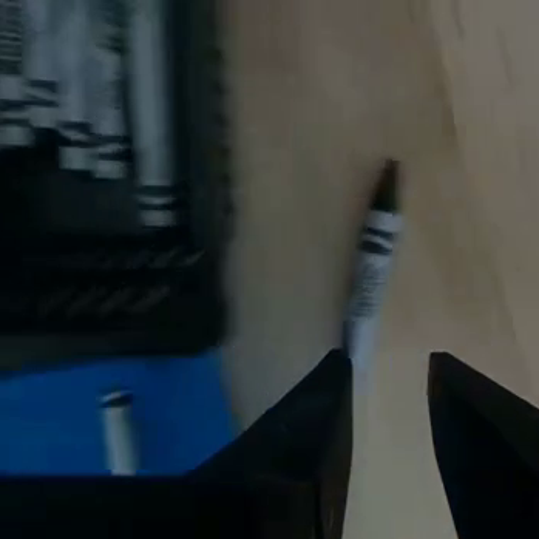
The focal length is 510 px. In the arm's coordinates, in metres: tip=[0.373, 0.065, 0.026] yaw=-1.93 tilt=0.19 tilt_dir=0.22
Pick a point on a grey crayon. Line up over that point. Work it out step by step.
Grey crayon: at (371, 260)
Going straight down, the gripper lands at: (394, 324)
Gap right in the picture ≈ -0.007 m
Gap up in the picture ≈ 0.018 m
Picture right, in the arm's axes = (cos(yaw), sin(yaw)) = (cos(-1.93), sin(-1.93)) = (-0.352, -0.936)
Picture up, in the arm's axes = (-sin(yaw), cos(yaw)) = (0.936, -0.352)
Move = gap right × picture right + gap up × picture up = -0.007 × (-0.352, -0.936) + 0.018 × (0.936, -0.352) = (0.019, 0.000) m
New position = tip + move = (0.373, 0.065) + (0.019, 0.000) = (0.392, 0.065) m
Distance to move = √(0.019² + 0.000²) = 0.019 m
Lined up before moving (within 0.02 m)? 0.019 < 0.02, so yes
